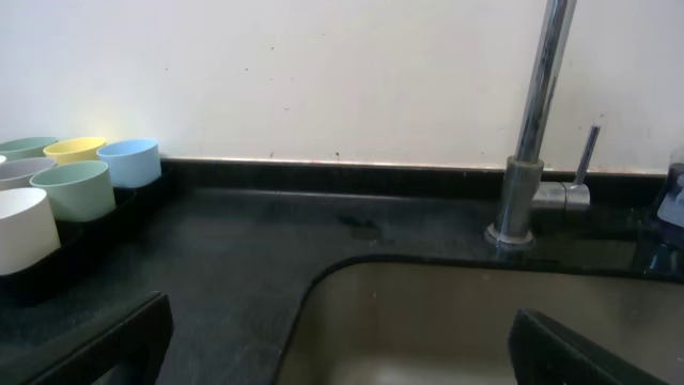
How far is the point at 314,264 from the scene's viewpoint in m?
0.381

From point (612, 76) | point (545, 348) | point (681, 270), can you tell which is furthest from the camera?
point (612, 76)

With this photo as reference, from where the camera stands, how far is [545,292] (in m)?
0.380

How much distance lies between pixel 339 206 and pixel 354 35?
0.225m

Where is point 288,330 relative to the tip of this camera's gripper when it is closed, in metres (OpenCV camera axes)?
(-0.045, 0.082, 0.203)

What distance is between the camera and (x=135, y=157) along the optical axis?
1.523ft

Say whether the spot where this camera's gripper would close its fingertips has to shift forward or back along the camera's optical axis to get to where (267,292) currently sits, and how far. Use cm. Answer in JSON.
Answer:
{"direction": "forward", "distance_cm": 24.7}

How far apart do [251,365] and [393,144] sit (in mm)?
335

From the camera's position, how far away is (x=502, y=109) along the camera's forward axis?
454 mm

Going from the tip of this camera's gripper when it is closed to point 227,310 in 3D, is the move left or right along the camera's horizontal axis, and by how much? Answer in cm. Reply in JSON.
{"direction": "left", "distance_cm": 10.6}

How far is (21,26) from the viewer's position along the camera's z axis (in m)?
0.501

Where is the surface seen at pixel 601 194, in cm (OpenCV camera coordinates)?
(34.8, -0.2, 46.4)

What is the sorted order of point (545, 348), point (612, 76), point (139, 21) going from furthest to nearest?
1. point (139, 21)
2. point (612, 76)
3. point (545, 348)

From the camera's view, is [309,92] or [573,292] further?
[309,92]

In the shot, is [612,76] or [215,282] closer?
[215,282]

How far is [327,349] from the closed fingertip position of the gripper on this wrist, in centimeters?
33.7

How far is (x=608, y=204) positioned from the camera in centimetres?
46.8

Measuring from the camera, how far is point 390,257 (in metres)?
0.392

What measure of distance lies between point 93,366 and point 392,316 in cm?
39.1

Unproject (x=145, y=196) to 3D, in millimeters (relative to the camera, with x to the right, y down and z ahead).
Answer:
(-262, 0, 470)

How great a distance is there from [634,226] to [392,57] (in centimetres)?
36.6

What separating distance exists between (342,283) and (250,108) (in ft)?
0.931

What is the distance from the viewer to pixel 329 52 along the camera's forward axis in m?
0.456

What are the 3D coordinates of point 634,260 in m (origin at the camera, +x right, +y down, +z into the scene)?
(0.314, 0.069, 0.371)

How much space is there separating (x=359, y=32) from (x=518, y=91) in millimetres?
215

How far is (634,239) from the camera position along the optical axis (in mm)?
404

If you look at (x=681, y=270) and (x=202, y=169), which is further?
(x=202, y=169)
